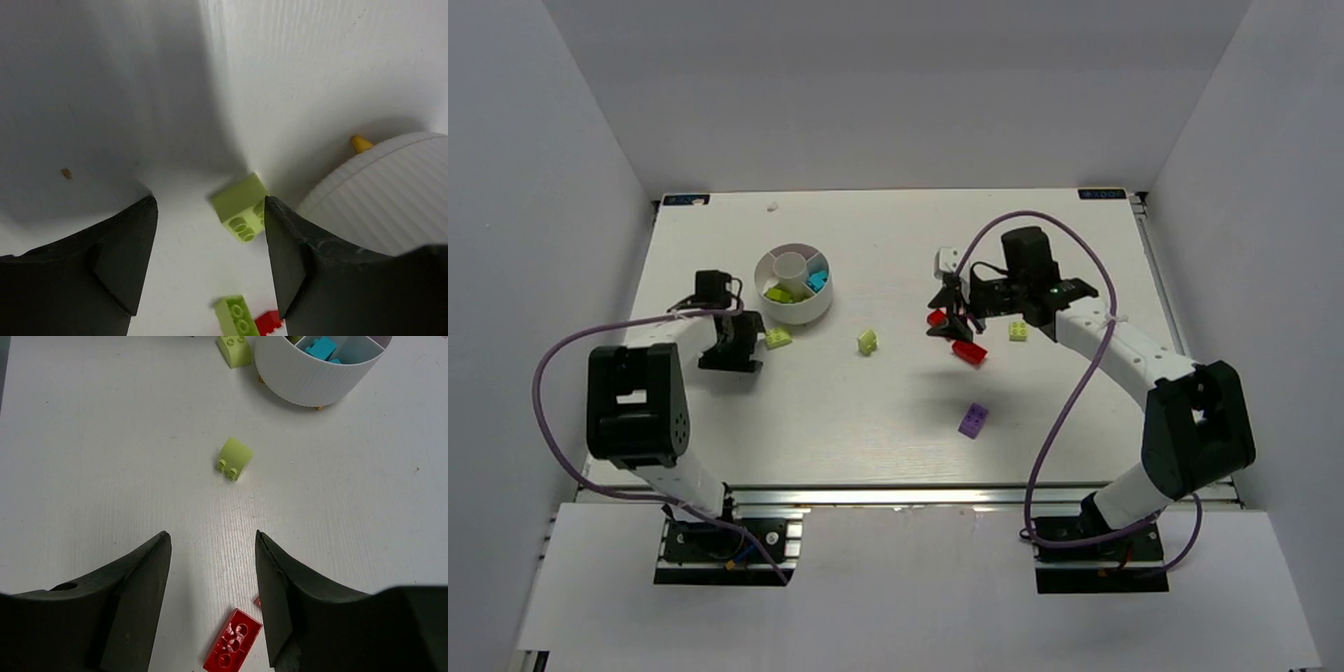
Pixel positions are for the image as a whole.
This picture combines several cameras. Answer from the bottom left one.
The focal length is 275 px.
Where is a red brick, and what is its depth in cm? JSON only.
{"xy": [234, 649], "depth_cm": 26.5}
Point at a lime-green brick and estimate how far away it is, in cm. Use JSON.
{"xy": [234, 457], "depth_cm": 29.9}
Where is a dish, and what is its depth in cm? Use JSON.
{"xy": [314, 378], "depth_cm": 30.0}
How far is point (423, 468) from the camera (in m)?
0.372
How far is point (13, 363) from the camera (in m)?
0.342
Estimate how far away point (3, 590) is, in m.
0.274
